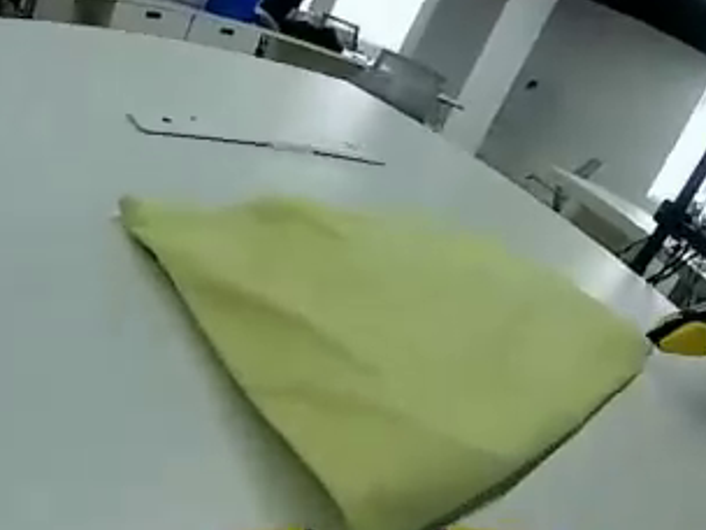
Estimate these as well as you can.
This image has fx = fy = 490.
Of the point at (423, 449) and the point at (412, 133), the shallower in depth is the point at (423, 449).
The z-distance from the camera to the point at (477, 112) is 414.1 cm.
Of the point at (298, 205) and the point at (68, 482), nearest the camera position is the point at (68, 482).
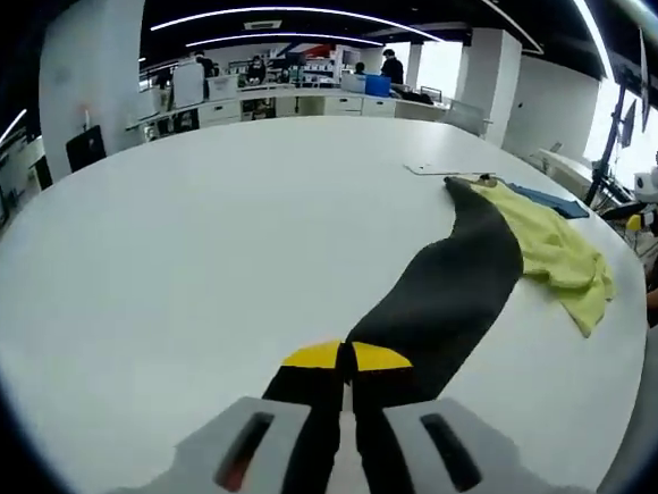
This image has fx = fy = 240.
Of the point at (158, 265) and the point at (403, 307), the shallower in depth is the point at (403, 307).
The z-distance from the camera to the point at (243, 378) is 14.3 cm.
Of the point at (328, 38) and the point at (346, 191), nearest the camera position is the point at (346, 191).
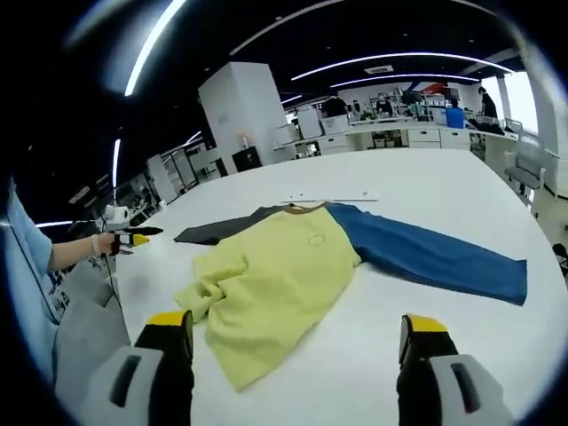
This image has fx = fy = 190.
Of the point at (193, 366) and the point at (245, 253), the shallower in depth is the point at (193, 366).
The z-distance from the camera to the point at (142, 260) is 56.4 cm.
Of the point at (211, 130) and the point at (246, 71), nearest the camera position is the point at (246, 71).
